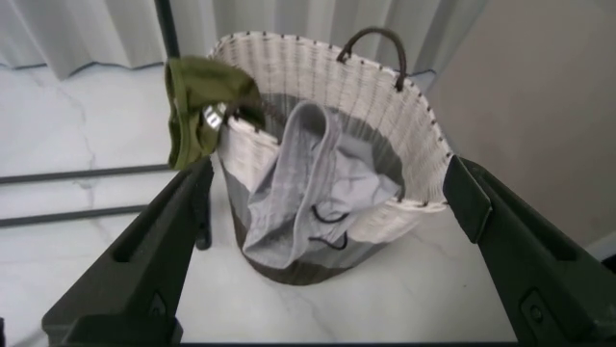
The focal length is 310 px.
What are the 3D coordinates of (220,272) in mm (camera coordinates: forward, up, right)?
(772, -248, -210)

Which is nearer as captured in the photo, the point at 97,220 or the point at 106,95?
the point at 97,220

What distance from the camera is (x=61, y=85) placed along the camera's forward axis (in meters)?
1.12

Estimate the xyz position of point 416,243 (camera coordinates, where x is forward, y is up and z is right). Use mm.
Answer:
(887, -202, 318)

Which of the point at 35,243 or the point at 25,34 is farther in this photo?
the point at 25,34

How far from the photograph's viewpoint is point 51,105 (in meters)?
1.06

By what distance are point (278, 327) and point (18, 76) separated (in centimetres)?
128.7

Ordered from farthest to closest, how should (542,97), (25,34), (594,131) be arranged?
(25,34)
(542,97)
(594,131)

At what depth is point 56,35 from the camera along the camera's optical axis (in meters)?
1.07

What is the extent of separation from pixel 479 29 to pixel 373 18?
0.37 metres

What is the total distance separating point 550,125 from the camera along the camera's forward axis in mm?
822

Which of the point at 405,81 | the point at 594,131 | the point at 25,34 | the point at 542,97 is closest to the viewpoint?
the point at 405,81

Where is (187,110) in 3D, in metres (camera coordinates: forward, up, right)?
(0.416, 0.083, -0.158)

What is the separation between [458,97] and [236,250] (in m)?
0.94

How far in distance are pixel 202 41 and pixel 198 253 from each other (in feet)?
2.62

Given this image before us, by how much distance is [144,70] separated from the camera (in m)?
1.23

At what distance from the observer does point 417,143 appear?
576 mm

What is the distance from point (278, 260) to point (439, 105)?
1052 mm

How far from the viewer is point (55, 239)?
772 mm

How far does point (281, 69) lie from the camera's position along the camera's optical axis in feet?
2.27

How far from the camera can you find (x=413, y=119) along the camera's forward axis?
58.2cm

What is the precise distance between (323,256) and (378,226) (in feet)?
0.53
